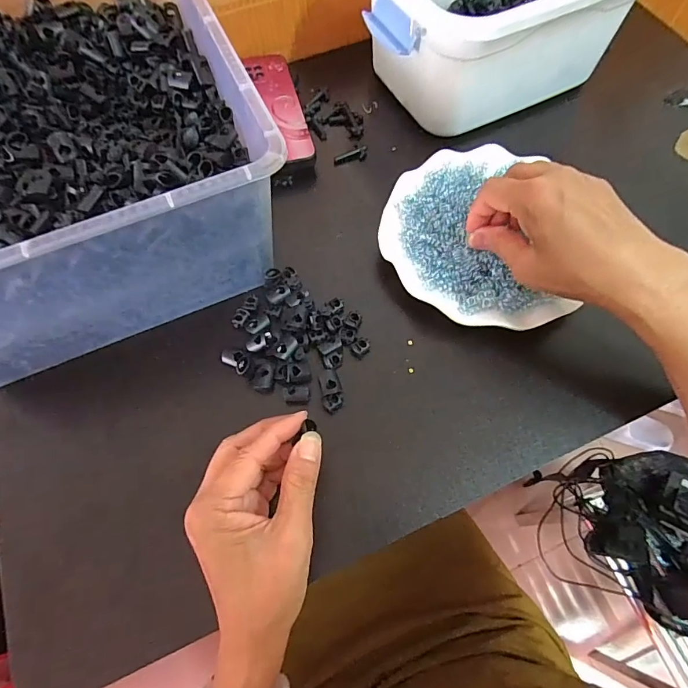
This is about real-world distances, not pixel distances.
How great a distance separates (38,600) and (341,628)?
274 mm

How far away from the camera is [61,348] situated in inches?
12.97

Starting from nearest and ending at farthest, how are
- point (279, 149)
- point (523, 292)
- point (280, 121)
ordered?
1. point (279, 149)
2. point (523, 292)
3. point (280, 121)

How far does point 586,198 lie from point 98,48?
0.384m

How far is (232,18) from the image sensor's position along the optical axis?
43.7 centimetres

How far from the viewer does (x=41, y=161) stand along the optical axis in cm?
30.1

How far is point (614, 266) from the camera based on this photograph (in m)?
0.258

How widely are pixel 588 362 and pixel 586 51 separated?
0.992 ft

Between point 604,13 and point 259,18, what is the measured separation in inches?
12.90

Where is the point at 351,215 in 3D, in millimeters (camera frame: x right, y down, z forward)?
(7, -122, 410)

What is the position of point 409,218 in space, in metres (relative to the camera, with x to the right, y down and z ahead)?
(0.056, -0.108, 0.371)

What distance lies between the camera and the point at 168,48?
1.140 feet

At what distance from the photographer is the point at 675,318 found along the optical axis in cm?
25.6

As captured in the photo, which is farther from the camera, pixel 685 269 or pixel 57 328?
pixel 57 328

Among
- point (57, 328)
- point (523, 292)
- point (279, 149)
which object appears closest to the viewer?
point (279, 149)

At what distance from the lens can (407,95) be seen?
435mm

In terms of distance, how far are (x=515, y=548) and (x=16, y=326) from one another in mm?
978

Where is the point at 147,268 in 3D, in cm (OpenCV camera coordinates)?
(-13.0, -5.0, 28.5)

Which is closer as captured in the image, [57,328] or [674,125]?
[57,328]

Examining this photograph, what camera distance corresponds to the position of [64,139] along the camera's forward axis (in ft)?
1.008

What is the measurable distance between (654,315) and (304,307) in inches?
9.39

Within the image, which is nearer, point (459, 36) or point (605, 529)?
point (459, 36)

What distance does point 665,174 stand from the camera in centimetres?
41.5
